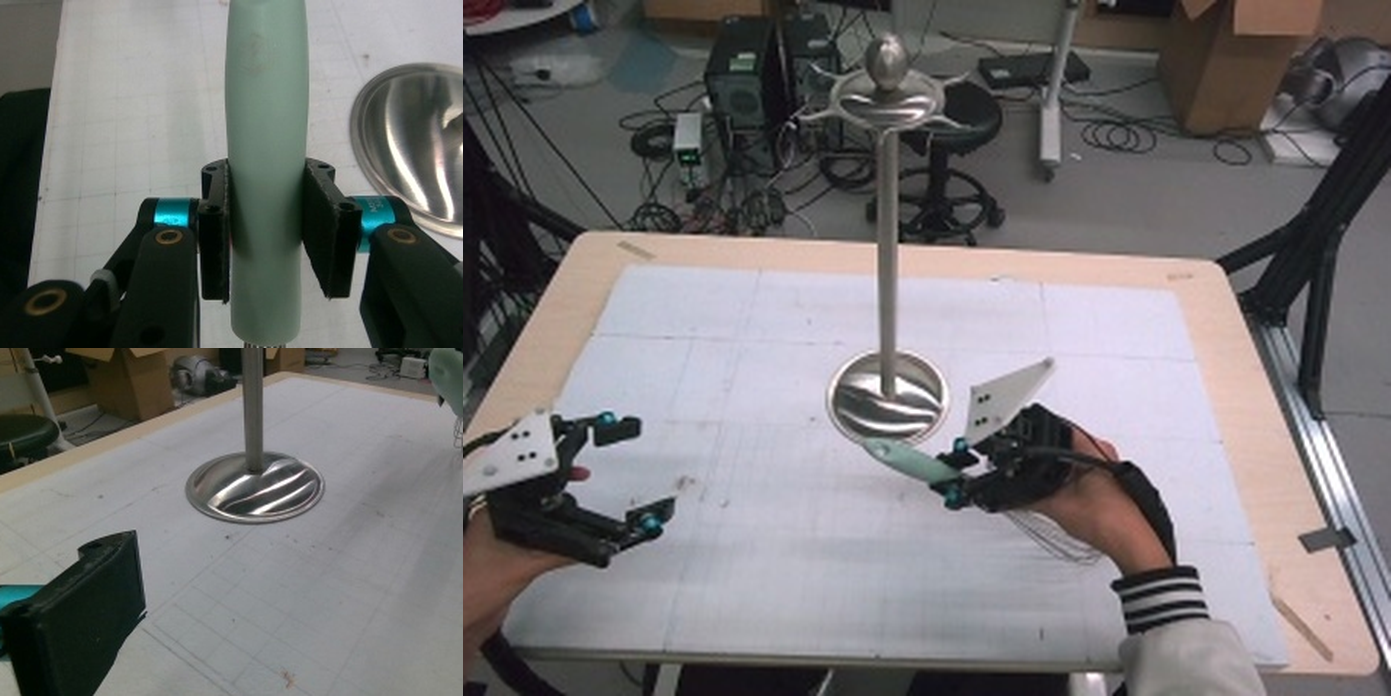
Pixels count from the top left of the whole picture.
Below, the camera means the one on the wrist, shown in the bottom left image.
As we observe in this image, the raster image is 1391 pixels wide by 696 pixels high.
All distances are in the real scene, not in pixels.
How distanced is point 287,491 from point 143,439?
240mm

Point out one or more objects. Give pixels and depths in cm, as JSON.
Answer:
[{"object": "handle", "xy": [452, 378], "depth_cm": 25.2}]

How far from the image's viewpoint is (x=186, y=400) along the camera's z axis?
238.7 centimetres

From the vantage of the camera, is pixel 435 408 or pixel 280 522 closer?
pixel 280 522

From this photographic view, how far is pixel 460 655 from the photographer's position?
19.0cm

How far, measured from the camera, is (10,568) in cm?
28.2

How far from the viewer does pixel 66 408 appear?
228.7 centimetres

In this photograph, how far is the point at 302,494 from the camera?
337 millimetres

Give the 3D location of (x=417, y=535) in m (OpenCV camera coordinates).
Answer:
(0.163, 0.012, 0.282)

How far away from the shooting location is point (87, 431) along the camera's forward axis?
2.08 metres

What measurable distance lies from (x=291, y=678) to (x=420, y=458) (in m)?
0.33

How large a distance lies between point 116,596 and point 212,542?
21.4cm

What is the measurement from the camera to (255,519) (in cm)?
31.0

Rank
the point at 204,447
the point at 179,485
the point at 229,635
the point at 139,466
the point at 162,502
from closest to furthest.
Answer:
the point at 229,635, the point at 162,502, the point at 179,485, the point at 139,466, the point at 204,447

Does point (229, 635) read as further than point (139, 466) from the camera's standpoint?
No

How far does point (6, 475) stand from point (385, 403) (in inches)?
22.26

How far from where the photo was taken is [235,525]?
310 mm

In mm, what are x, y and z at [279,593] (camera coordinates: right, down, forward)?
(35, 51, 241)
